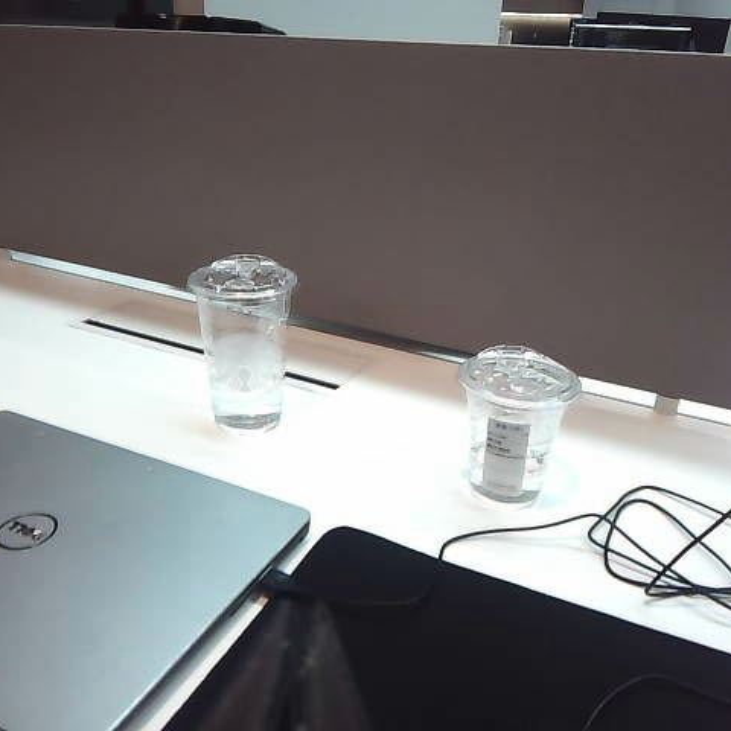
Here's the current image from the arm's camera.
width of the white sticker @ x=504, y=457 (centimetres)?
Looks like 3.2 cm.
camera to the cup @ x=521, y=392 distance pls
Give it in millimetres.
Estimated at 517 mm.
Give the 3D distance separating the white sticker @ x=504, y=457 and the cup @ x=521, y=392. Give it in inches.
Around 2.2 in.
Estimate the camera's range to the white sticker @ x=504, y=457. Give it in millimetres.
I'd say 533 mm.
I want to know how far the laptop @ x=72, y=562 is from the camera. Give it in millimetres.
Around 451 mm.
